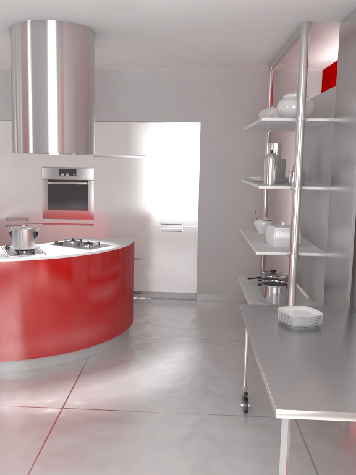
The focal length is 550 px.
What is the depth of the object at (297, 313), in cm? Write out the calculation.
Endpoints: (278, 312), (322, 313)
Physical size ≈ 26.2 cm
Size in pixels = sqrt((322 - 278)^2 + (313 - 312)^2) = 44 px
Depth = focal length * physical size / size in pixels = 550 * 26.2 / 44 = 327.5 cm
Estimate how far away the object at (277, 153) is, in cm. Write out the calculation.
Endpoints: (274, 143), (274, 182)
Physical size ≈ 33.0 cm
Size in pixels = 182 - 143 = 39 px
Depth = focal length * physical size / size in pixels = 550 * 33.0 / 39 = 465.4 cm
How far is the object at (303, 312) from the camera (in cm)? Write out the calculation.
Endpoints: (278, 311), (322, 312)
Physical size ≈ 25.8 cm
Size in pixels = sqrt((322 - 278)^2 + (312 - 311)^2) = 44 px
Depth = focal length * physical size / size in pixels = 550 * 25.8 / 44 = 322.5 cm
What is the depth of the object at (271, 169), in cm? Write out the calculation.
Endpoints: (271, 150), (270, 185)
Physical size ≈ 27.9 cm
Size in pixels = sqrt((271 - 270)^2 + (185 - 150)^2) = 35 px
Depth = focal length * physical size / size in pixels = 550 * 27.9 / 35 = 438.4 cm
